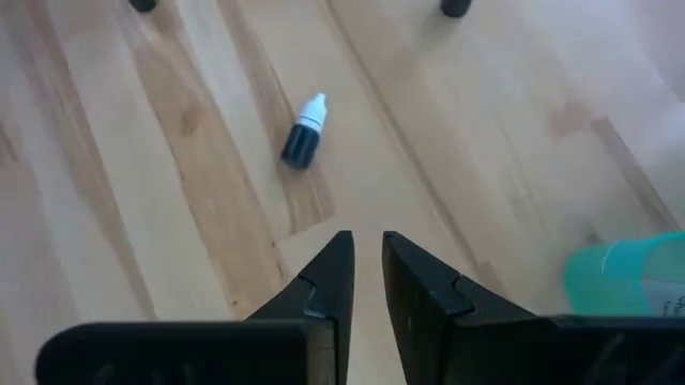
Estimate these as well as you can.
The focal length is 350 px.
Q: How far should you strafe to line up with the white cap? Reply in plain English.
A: Measured sideways from the fingers, the position of the white cap is 2.8 centimetres left.
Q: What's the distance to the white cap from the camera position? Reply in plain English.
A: In camera coordinates, the white cap has a depth of 21.3 centimetres.
